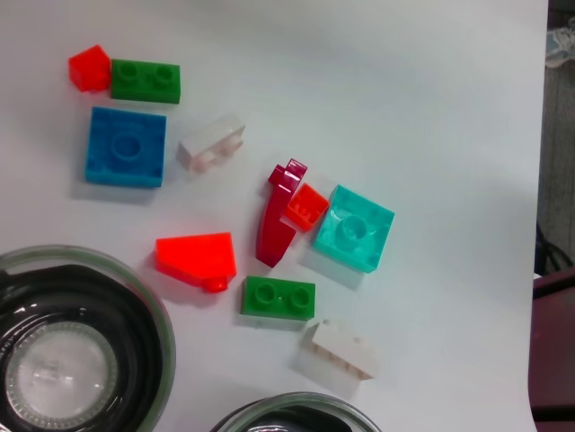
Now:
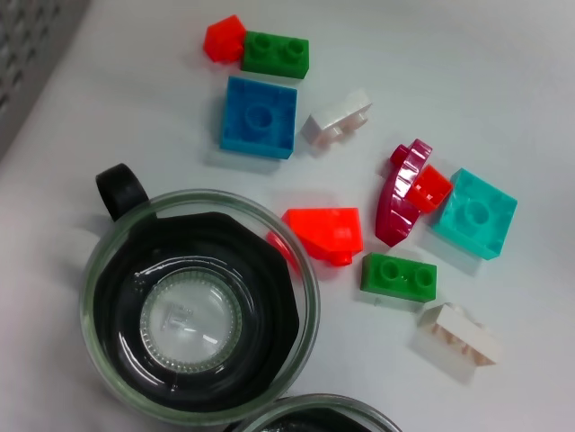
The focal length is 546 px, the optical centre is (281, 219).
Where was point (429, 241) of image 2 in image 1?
[311, 259]
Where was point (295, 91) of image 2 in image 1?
[164, 118]
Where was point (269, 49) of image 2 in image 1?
[137, 77]
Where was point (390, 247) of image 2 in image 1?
[271, 267]
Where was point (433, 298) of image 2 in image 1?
[312, 316]
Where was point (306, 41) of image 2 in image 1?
[177, 67]
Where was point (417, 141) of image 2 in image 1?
[292, 161]
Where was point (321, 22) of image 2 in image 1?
[195, 44]
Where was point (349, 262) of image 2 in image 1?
[225, 287]
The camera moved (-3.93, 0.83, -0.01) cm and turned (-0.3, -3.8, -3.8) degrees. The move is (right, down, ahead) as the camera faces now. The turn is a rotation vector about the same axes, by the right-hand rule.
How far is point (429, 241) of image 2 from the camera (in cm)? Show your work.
Same point in image 1: (311, 259)
Lens distortion: small
With the camera's turn undone = (311, 259) rotated by (0.3, 3.8, 3.8) degrees = (345, 259)
Shift in x = 345 - 429 = -84 px
Pixels from centre = 345 - 281 = 64 px
Depth = (focal length * move right - pixels from centre * move ahead) / shift = (546 * (-3.93) - 64 * (-0.01)) / (-84) = (-2145.78 - (-0.64)) / (-84) = -2145.14 / (-84) = 25.5 cm
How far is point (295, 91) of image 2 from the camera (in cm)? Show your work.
Same point in image 1: (164, 118)
Lens distortion: small
With the camera's turn undone = (164, 118) rotated by (0.3, 3.8, 3.8) degrees = (208, 110)
Shift in x = 208 - 295 = -87 px
Pixels from centre = 208 - 281 = -73 px
Depth = (focal length * move right - pixels from centre * move ahead) / shift = (546 * (-3.93) - (-73) * (-0.01)) / (-87) = (-2145.78 - 0.73) / (-87) = -2146.51 / (-87) = 24.7 cm
